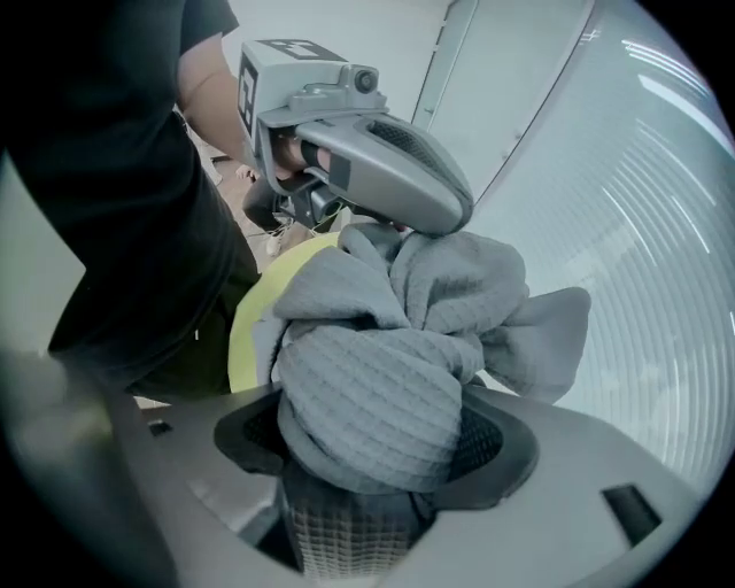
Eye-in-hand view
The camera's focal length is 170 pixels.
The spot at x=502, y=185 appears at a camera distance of 20in.
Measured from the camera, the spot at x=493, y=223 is 23in away.
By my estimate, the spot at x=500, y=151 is 19in from the camera.
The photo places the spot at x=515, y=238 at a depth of 19in.
